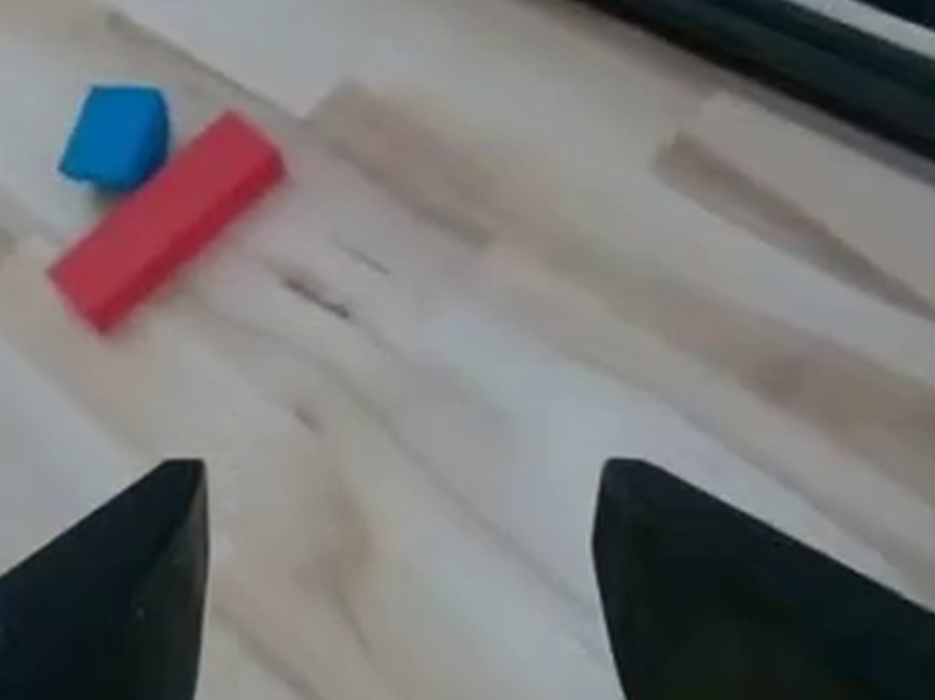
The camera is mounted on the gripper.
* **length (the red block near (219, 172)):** 8.9 cm
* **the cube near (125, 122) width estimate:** 3.4 cm
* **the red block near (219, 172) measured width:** 3.1 cm
